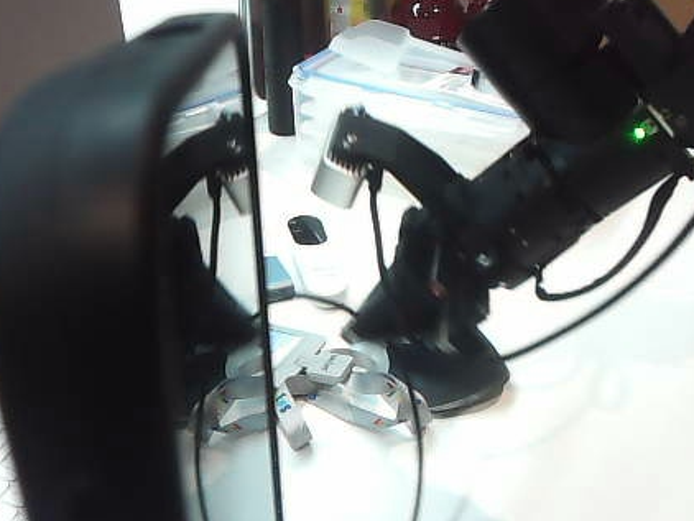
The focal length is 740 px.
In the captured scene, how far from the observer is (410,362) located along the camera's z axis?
0.544m

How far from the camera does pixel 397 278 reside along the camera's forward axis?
399mm

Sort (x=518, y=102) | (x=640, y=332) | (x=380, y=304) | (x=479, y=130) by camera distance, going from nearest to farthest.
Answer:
(x=518, y=102)
(x=380, y=304)
(x=640, y=332)
(x=479, y=130)

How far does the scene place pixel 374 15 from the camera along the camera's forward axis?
973 millimetres

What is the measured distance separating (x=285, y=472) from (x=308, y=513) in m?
0.036

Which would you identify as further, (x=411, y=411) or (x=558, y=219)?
(x=411, y=411)

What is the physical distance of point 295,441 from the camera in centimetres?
49.5

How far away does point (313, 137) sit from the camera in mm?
832

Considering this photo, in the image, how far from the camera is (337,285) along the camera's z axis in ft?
2.084

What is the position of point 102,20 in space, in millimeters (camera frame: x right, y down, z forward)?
(-231, -227, 707)

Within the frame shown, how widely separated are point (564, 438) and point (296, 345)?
20.4 cm

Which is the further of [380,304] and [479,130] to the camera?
[479,130]

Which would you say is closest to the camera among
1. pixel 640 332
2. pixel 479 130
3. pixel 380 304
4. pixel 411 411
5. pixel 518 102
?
pixel 518 102

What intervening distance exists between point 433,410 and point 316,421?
8.3 centimetres

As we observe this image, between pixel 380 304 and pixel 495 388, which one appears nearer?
pixel 380 304

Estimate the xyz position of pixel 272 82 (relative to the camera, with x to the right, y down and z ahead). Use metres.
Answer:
(-0.091, -0.214, 0.908)

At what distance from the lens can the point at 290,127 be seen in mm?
929

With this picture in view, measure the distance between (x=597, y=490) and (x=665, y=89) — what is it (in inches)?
10.69

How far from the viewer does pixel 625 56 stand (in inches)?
13.05

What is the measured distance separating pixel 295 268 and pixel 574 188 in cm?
35.3

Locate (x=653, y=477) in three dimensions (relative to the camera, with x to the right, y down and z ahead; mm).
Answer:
(199, 142, 495)

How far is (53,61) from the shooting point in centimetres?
67.0

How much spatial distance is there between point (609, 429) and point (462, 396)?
10.2 cm
